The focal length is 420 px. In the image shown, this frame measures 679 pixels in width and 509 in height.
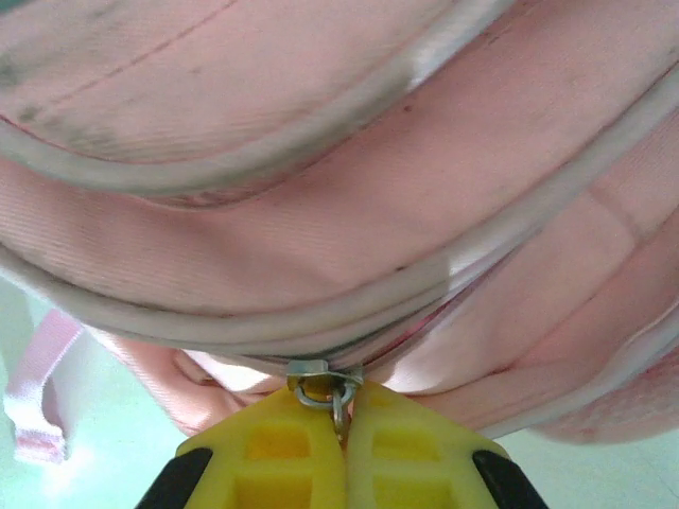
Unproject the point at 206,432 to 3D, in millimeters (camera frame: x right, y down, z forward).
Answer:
(-22, 30, 69)

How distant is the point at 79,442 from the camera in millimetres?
206

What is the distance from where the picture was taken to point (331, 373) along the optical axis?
0.088 meters

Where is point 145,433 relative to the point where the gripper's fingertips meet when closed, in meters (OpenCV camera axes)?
(-0.095, 0.054, 0.108)

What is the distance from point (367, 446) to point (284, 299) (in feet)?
0.112

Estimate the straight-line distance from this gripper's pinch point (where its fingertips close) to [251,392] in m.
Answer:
0.026

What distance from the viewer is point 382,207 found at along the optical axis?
90 mm

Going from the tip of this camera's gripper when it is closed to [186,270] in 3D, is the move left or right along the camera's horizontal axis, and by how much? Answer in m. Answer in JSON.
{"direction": "left", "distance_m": 0.034}

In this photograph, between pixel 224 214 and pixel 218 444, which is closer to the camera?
pixel 218 444

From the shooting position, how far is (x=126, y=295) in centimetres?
8.6

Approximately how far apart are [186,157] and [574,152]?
0.085 m

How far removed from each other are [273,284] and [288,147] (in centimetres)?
2.8

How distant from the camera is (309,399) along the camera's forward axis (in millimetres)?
79

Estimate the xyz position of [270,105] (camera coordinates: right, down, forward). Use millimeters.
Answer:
(-14, -30, 86)

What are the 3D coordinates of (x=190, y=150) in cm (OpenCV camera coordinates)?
(-3.1, -2.2, 8.7)

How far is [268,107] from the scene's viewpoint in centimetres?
8.6

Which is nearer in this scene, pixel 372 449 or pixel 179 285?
pixel 372 449

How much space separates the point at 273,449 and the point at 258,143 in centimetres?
5.8

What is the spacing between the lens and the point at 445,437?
0.222ft

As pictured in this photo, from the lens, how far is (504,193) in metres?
0.091

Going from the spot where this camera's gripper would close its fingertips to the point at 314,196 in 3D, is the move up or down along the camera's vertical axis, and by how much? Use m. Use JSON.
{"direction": "up", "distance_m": 0.046}

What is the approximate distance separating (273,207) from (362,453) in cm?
5.2

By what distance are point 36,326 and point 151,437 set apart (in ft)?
0.266

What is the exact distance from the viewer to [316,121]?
8.3 cm
